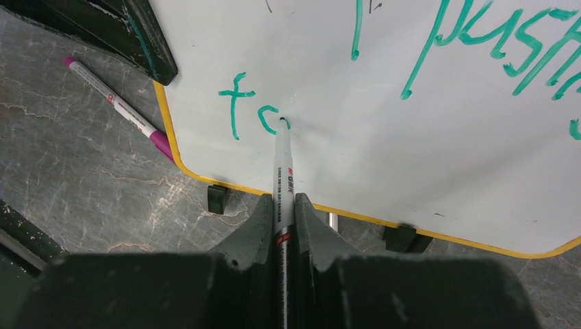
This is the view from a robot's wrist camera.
Query: How far back from the lens is the spot at [150, 64]?
A) 34.3 centimeters B) 15.8 centimeters C) 74.2 centimeters D) 7.3 centimeters
Result: B
Query: I'm checking: the spot at [499, 128] further than 30 centimeters from the camera?
A) Yes B) No
Result: B
Query: Say which is more distant from the camera: the spot at [335, 46] or the spot at [319, 115].
A) the spot at [319, 115] B) the spot at [335, 46]
Result: A
Query: In terms of depth, which comes first from the camera: the spot at [318, 203] or the spot at [187, 98]?
A) the spot at [318, 203] B) the spot at [187, 98]
Result: B
